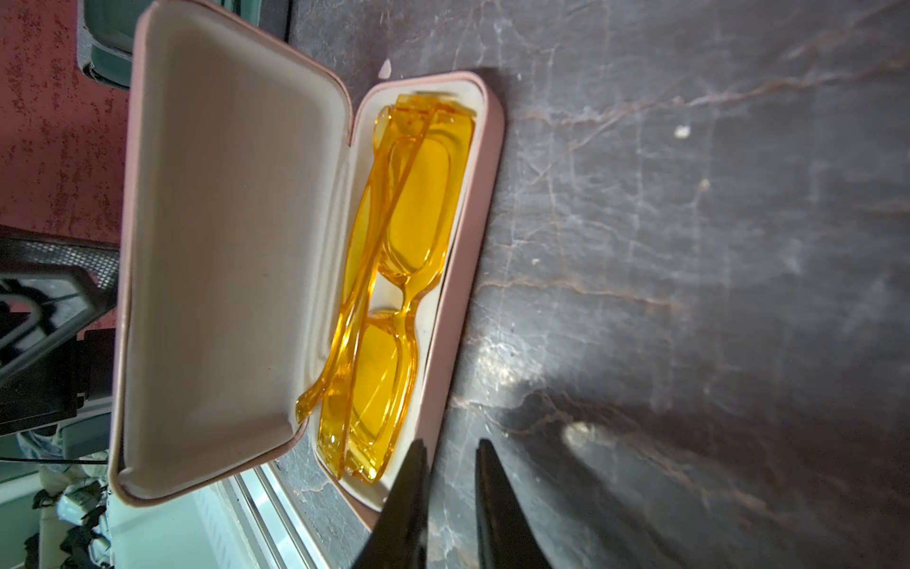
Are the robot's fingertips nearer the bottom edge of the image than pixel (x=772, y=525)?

no

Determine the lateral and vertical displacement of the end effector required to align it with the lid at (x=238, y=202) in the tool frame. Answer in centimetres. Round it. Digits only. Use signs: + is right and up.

[-8, 6]

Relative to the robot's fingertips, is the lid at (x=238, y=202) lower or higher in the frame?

higher

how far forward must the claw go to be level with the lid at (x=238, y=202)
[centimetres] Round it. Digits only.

5

